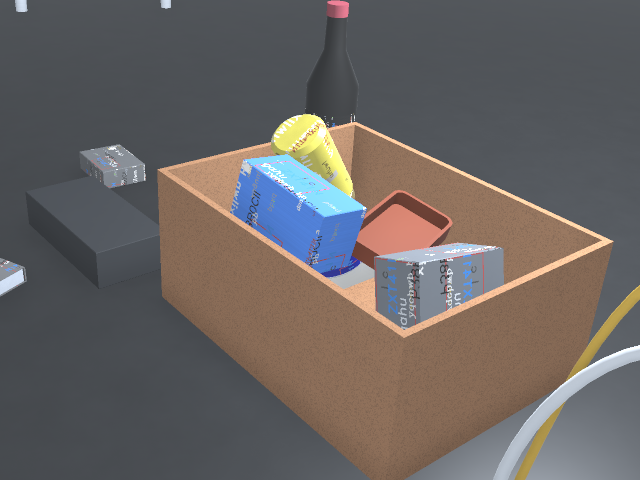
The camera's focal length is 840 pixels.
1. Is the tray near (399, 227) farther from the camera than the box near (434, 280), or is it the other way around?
the tray
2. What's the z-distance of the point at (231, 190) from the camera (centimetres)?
102.2 centimetres
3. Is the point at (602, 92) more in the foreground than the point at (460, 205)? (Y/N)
N
